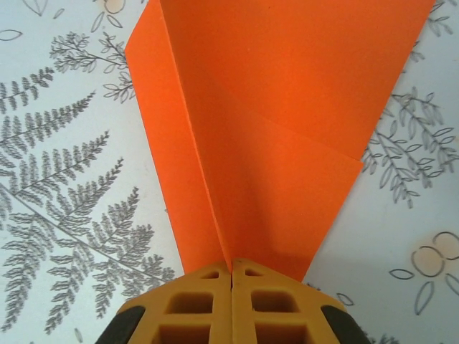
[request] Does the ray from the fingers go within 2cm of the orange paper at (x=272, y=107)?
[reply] no
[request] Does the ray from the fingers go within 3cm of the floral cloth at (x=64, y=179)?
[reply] no
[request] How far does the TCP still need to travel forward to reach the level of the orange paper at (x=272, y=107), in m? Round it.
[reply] ~0.03m
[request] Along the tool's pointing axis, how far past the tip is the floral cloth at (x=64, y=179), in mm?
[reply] ~29mm
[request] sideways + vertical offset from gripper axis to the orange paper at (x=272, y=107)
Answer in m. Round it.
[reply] right 0.01m, up 0.05m
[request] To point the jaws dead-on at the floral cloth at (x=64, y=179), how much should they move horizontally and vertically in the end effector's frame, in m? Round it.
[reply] left 0.07m, up 0.02m
